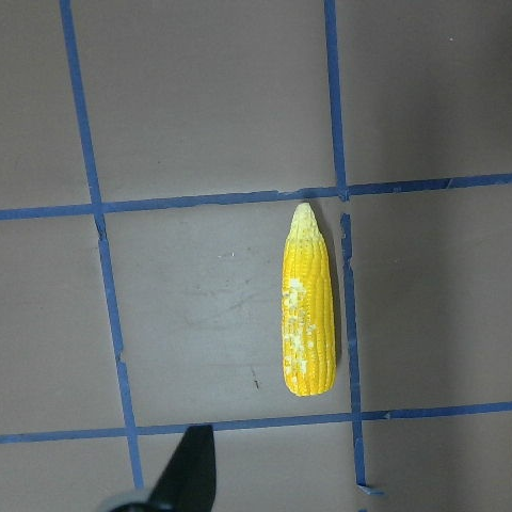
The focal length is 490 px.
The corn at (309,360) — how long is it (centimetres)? 18.6 centimetres.
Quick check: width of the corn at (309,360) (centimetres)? 4.8 centimetres.
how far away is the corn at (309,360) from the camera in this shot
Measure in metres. 0.473 metres.
